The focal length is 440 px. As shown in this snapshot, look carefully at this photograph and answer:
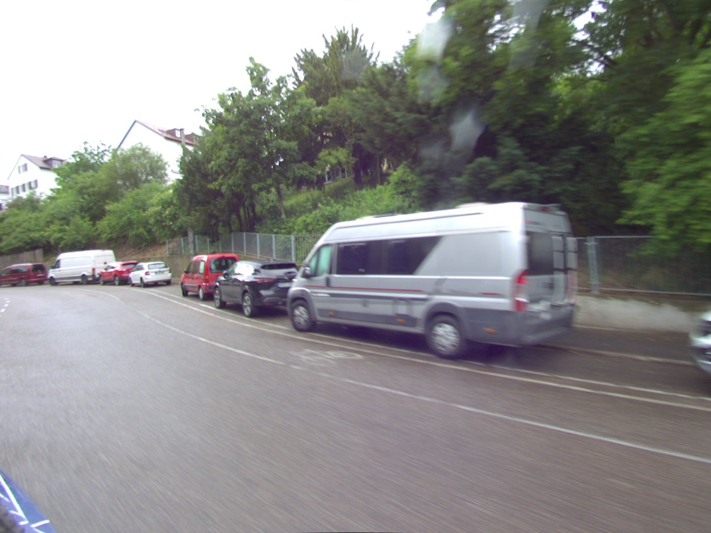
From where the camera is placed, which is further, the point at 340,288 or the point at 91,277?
the point at 91,277

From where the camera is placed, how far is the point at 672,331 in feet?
27.9

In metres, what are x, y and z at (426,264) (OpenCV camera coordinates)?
(1.23, -0.04, 7.61)

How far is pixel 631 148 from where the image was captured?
910 centimetres

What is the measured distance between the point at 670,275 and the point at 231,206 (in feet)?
68.9

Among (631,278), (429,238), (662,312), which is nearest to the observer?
(429,238)

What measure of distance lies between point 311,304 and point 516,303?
480 cm

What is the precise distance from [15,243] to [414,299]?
50.3 m

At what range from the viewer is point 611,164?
33.1 feet

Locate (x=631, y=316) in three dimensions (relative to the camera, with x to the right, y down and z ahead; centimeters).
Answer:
(558, 99, 897)

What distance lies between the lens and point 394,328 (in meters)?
8.20

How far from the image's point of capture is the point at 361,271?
29.0ft

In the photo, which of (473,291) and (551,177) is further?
(551,177)

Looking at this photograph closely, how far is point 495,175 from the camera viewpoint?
10.4 metres

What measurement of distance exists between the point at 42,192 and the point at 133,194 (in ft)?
124

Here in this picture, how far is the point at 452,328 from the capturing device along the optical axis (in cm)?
730

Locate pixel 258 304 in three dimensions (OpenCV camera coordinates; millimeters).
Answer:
(-2703, 1038, 12375)

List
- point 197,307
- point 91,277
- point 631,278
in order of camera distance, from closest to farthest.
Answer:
point 631,278 < point 197,307 < point 91,277

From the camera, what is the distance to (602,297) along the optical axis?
929cm

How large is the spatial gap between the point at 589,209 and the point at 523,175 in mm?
2276

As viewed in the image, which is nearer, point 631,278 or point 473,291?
point 473,291

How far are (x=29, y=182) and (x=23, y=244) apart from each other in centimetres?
3234

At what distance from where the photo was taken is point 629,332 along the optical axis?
28.7 ft
